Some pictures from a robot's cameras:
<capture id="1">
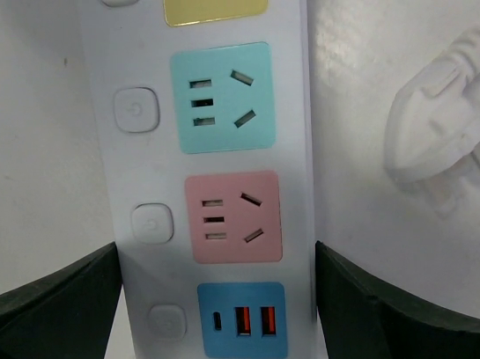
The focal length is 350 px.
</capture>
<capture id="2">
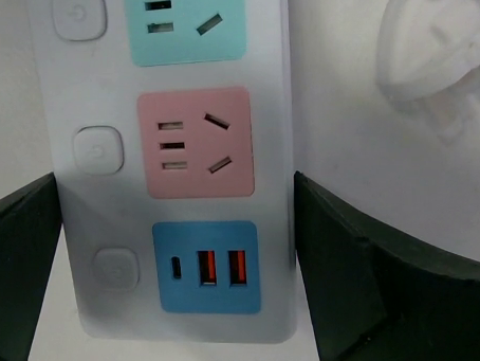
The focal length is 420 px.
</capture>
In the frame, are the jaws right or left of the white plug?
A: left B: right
A: left

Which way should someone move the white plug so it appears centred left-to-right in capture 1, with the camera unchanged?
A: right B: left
B: left

